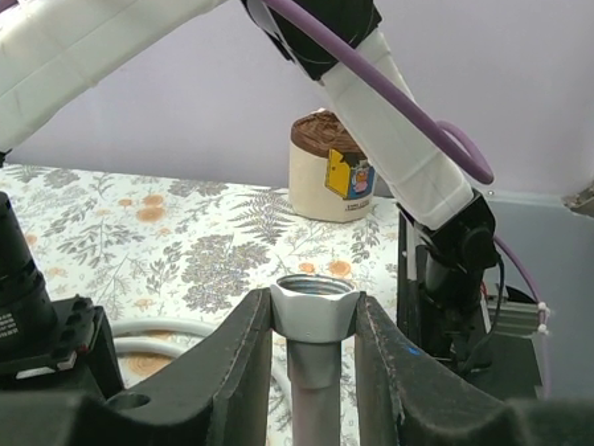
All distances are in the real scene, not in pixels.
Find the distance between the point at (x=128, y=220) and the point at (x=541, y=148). About 0.606 meters, straight-line.
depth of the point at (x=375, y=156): About 0.419 meters from the camera.
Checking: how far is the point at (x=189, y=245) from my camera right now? I'd estimate 0.668 meters.
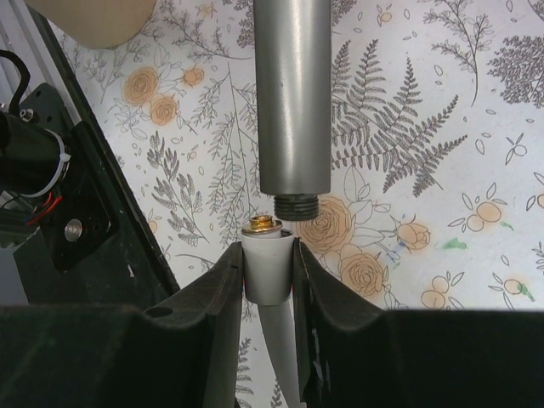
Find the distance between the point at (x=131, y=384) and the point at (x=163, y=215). About 0.241 meters, straight-line.
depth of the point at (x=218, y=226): About 0.250 meters from the camera.
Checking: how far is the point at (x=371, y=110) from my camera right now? I'd estimate 0.230 meters.
